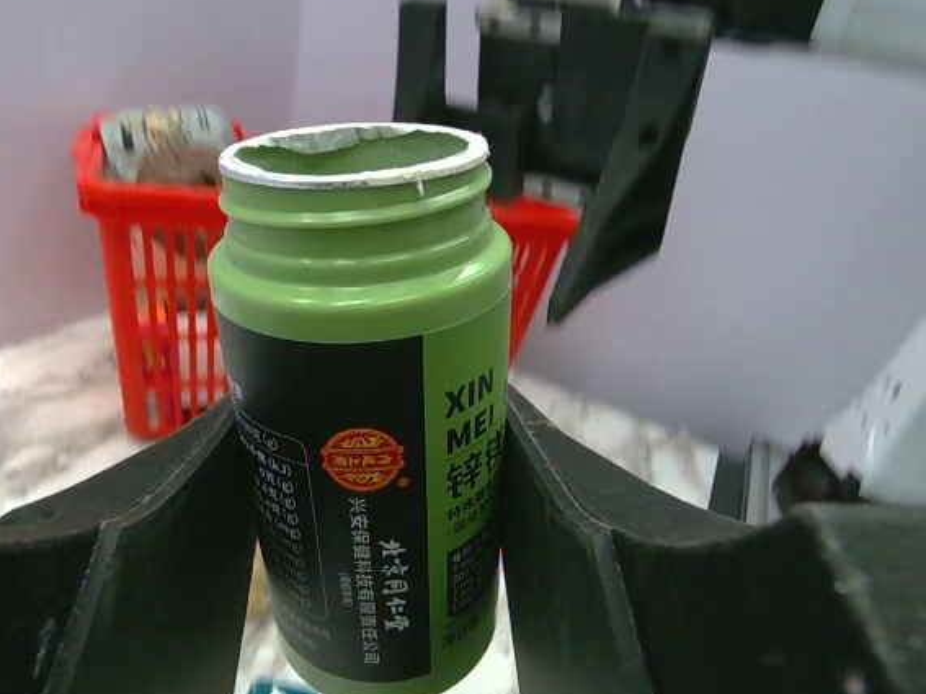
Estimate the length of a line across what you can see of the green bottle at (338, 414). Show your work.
Actual span ≈ 4.3 cm
Opposite edges: (239, 414), (505, 414)
Apparent span = 505 - 239 = 266 px
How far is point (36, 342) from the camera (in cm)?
70.3
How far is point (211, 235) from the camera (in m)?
0.49
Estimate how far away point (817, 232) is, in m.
0.68
